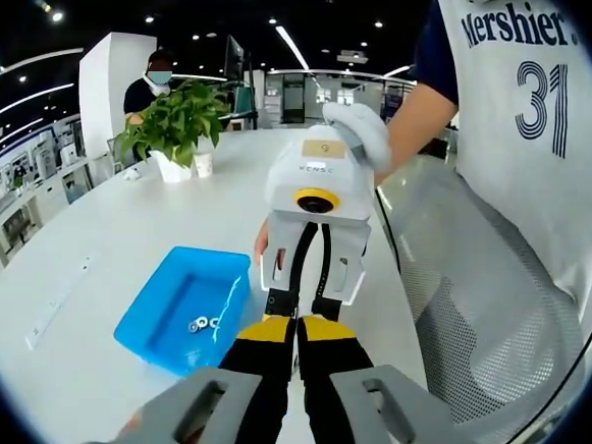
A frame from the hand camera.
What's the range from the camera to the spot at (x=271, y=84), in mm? 4948
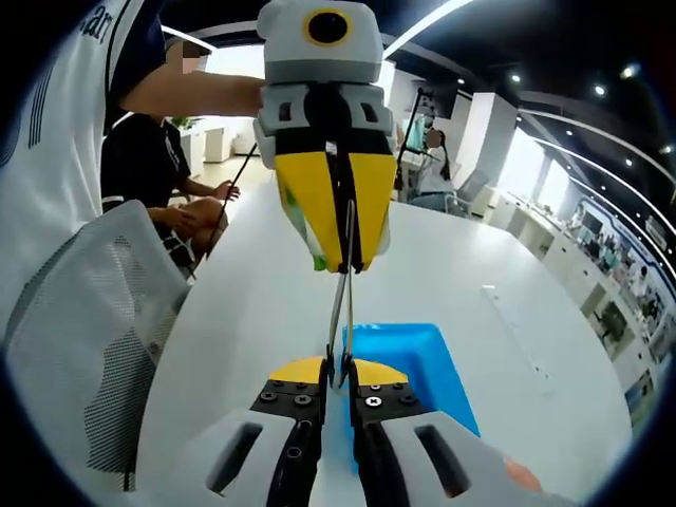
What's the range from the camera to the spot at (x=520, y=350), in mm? 293
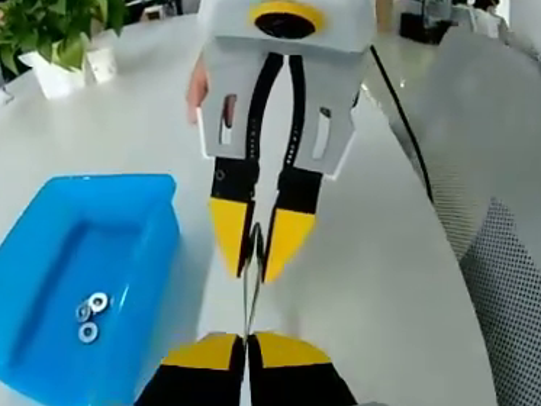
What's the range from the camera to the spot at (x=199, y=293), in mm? 195
